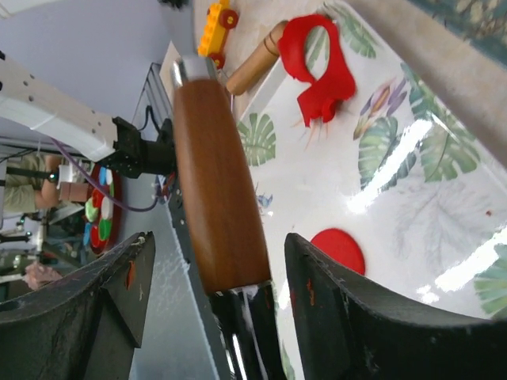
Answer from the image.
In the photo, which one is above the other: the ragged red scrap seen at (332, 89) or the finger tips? the ragged red scrap seen at (332, 89)
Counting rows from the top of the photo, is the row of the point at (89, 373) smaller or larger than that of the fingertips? larger
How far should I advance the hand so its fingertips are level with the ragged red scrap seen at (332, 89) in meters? 0.207
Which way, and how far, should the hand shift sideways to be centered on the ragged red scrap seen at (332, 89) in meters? right 0.106
